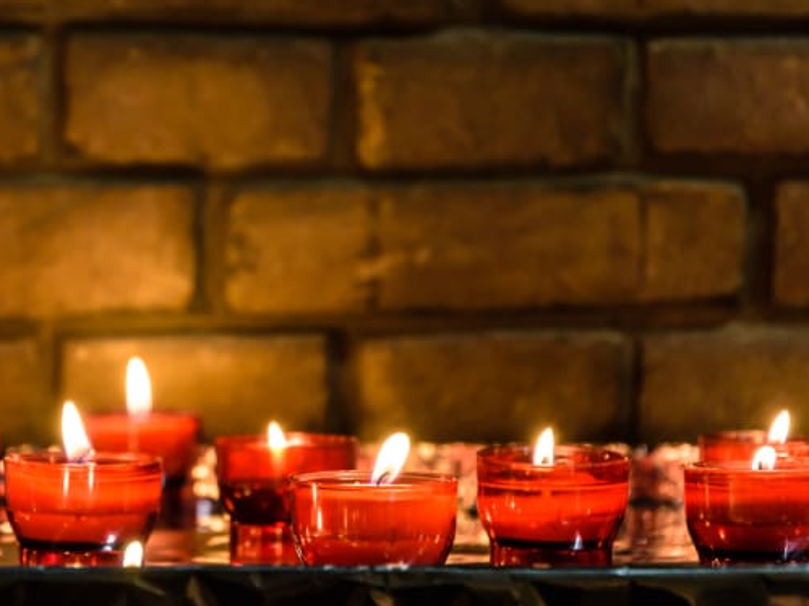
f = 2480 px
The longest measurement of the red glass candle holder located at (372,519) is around 5.0 centimeters.
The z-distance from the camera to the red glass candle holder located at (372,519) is 75.1 centimeters.
